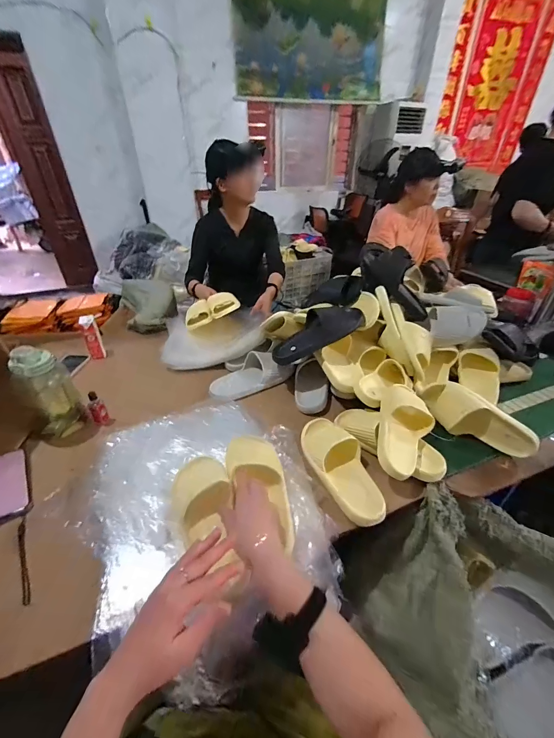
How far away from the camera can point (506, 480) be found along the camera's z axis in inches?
25.77

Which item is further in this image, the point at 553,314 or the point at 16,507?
the point at 553,314

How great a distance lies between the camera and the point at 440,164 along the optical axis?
4.741 ft

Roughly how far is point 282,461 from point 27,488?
50.9 centimetres

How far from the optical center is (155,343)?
1184 mm

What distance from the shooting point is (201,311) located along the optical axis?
115.2cm

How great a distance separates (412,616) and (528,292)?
1347mm

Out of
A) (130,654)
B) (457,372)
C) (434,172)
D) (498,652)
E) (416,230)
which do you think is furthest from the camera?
(416,230)

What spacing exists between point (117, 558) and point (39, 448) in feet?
1.214

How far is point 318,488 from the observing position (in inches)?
23.70

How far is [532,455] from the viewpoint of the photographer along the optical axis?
0.668 meters

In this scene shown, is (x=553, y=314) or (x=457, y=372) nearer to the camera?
(x=457, y=372)

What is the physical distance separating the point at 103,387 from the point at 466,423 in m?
1.137

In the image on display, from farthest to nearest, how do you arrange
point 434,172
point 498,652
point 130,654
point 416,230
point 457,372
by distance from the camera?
point 416,230
point 434,172
point 457,372
point 498,652
point 130,654

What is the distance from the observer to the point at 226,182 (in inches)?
51.44

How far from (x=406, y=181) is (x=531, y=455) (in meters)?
1.448

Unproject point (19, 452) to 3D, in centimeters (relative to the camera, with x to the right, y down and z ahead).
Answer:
(-57.0, 18.4, 66.8)

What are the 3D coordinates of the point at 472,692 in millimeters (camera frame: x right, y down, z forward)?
(307, 509, 474)

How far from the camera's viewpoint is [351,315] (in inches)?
33.22

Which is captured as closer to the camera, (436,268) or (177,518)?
(177,518)

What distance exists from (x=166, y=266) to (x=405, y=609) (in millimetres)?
2782

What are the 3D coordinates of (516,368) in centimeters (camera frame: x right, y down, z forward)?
(78.3, -0.1, 98.8)

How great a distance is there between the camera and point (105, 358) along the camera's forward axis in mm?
1053
